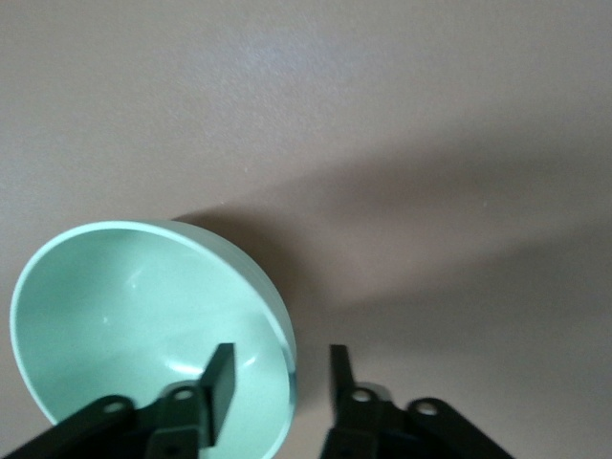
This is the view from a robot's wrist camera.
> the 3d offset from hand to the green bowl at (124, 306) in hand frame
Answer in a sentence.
The green bowl is 3.7 inches left, 0.4 inches up and 1.9 inches forward.
